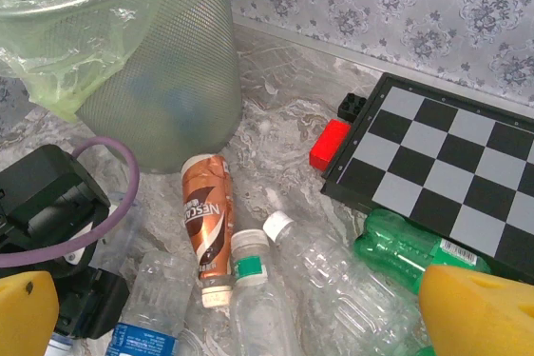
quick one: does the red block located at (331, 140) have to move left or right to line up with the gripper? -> left
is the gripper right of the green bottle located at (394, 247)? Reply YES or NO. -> NO
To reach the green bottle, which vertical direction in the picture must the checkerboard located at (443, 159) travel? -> down
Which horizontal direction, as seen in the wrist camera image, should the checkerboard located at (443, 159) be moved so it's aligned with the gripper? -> left
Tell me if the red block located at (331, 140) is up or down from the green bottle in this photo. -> up
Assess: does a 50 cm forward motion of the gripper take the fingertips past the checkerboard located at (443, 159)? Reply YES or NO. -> YES
